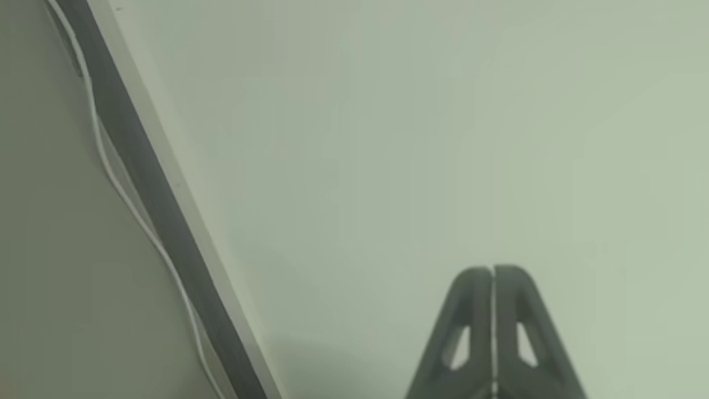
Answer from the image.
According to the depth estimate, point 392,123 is 71.4 cm from the camera.
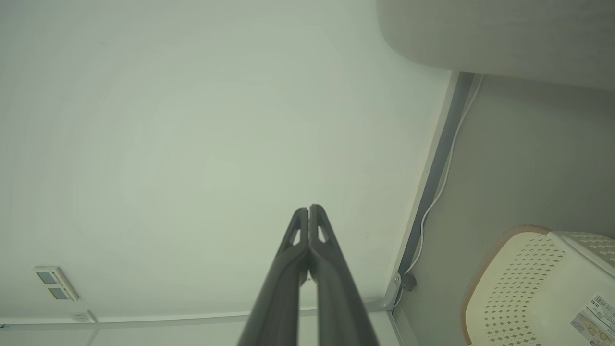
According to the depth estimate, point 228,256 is 86.2 cm from the camera.
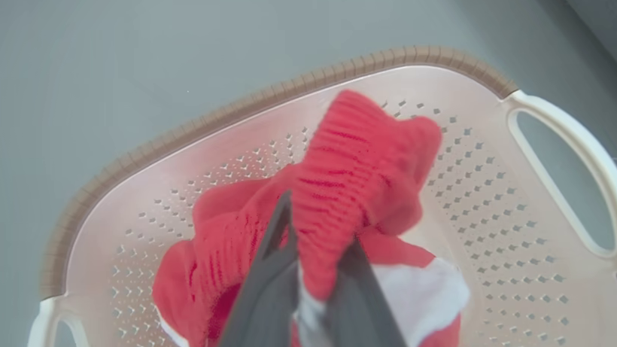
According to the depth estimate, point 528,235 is 24.9 cm from the camera.
